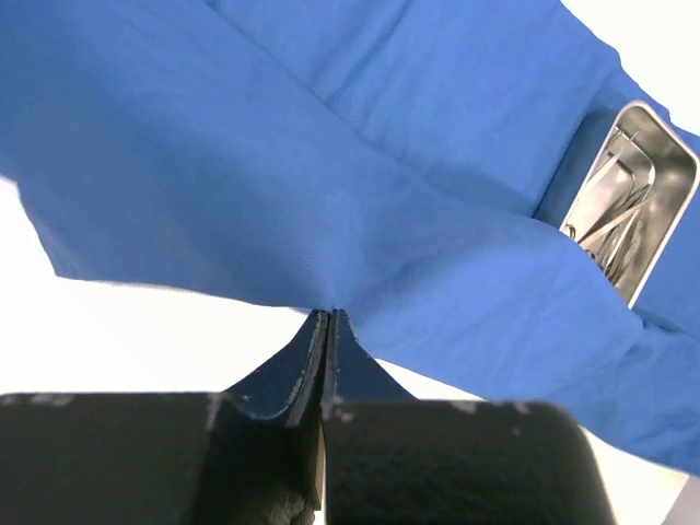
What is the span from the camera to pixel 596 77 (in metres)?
0.426

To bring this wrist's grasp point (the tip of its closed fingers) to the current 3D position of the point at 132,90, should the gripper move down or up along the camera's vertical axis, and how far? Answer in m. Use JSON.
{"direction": "up", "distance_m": 0.121}

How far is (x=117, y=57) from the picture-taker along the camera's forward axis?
254 millimetres

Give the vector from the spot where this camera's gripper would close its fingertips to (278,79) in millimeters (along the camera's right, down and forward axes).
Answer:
(-43, -150, 158)

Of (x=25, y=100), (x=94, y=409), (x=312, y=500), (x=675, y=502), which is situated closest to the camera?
(x=94, y=409)

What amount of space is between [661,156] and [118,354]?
569 mm

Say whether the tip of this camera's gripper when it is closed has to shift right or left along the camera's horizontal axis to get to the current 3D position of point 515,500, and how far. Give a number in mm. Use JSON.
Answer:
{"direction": "right", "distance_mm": 16}

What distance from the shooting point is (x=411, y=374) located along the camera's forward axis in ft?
1.421

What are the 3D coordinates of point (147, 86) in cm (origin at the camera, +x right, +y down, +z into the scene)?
(-12.0, -10.7, 25.7)

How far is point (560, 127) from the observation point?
426 millimetres

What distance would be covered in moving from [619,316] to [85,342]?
0.469 meters

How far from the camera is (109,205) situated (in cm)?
26.4

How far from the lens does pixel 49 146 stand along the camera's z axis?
0.829 feet

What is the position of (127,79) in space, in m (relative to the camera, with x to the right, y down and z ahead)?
(-0.130, -0.110, 0.254)

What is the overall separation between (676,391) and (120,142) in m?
0.691

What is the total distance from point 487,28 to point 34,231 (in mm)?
388

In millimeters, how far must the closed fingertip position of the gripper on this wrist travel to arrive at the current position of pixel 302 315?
229

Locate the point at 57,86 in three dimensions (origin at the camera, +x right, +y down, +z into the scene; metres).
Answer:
(-0.166, -0.102, 0.246)

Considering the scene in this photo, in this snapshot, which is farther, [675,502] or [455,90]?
[675,502]

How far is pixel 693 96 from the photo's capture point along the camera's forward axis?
19.27 inches

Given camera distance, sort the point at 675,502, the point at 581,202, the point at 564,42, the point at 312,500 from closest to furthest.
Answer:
the point at 312,500, the point at 564,42, the point at 581,202, the point at 675,502

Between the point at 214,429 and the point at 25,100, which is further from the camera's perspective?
the point at 25,100

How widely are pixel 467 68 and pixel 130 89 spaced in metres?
0.271

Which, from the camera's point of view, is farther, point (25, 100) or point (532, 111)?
point (532, 111)

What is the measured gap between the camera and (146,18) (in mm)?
266

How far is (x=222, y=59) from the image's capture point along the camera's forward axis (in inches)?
11.35

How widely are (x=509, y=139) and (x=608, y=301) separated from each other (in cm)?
17.9
